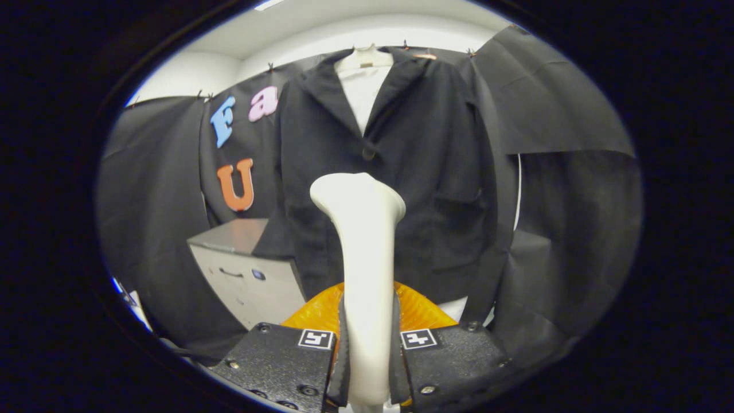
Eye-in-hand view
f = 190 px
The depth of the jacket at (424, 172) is 29.6 centimeters.
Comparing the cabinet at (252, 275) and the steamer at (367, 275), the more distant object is the cabinet.
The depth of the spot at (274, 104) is 70.0 centimeters.
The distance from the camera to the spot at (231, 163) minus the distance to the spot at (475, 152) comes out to 49.9 centimeters.
